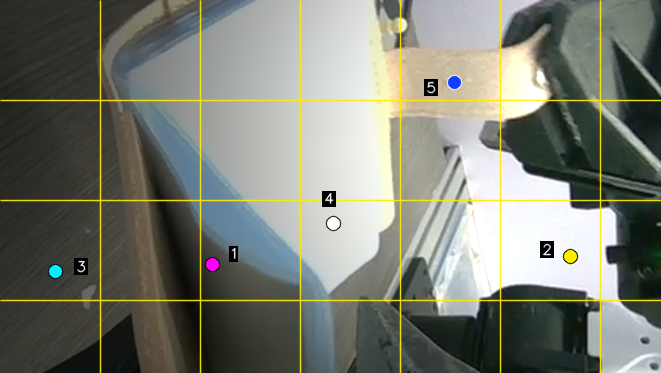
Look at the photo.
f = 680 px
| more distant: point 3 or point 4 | point 3 |
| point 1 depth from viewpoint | 9.9 centimeters |
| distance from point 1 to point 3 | 18.6 centimeters |
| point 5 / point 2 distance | 69.0 centimeters |
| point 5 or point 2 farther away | point 2 |
